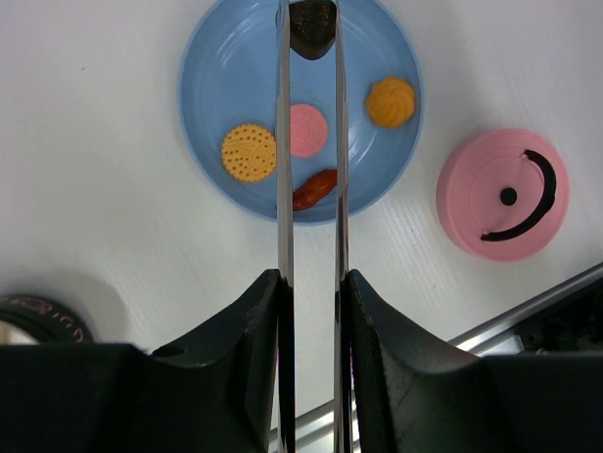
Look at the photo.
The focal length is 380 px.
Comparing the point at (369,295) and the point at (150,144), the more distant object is the point at (150,144).
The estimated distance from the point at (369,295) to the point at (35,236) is 0.319 m.
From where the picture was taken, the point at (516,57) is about 0.347 m away.
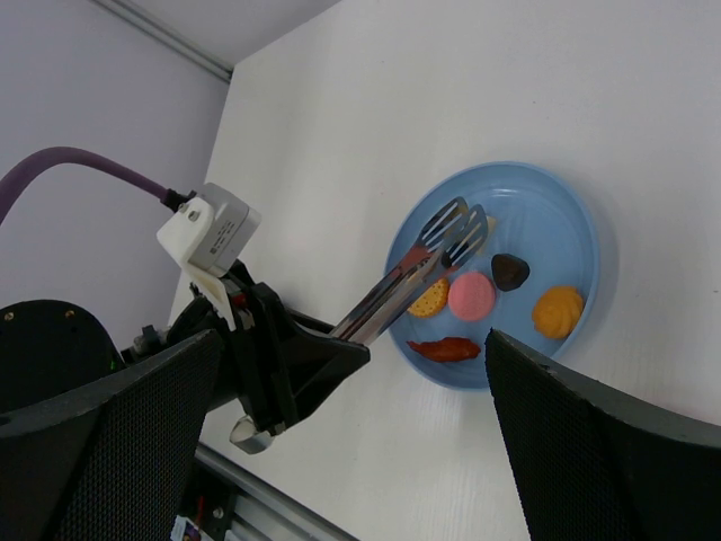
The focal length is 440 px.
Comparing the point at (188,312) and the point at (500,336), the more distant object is the point at (188,312).
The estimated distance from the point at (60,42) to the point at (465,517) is 0.939 m.
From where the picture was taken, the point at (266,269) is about 0.642 m away.
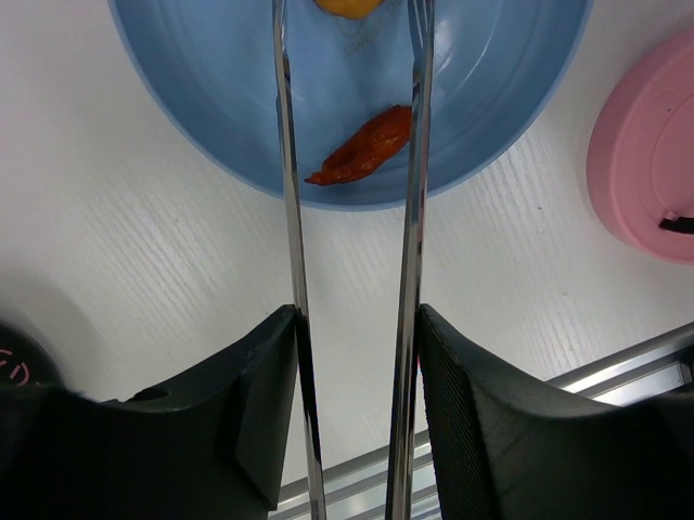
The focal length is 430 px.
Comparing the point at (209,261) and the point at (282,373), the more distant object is the point at (209,261).
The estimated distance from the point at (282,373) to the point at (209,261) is 0.136 m.
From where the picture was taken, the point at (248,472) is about 0.085 m away.
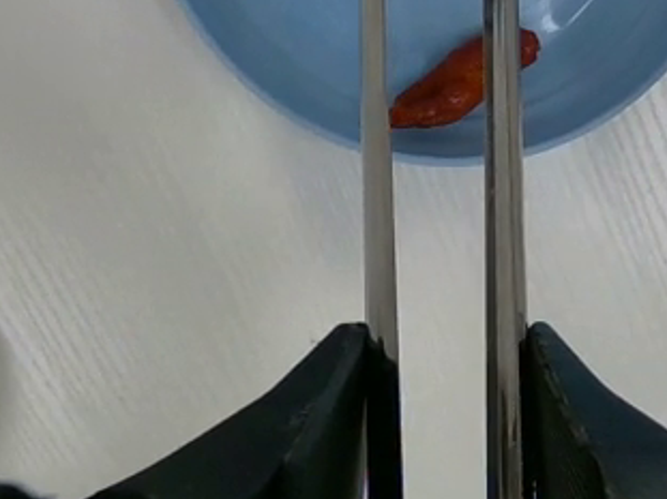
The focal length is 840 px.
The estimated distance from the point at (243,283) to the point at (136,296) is 0.039 m.
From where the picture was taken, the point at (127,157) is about 0.306 m away.
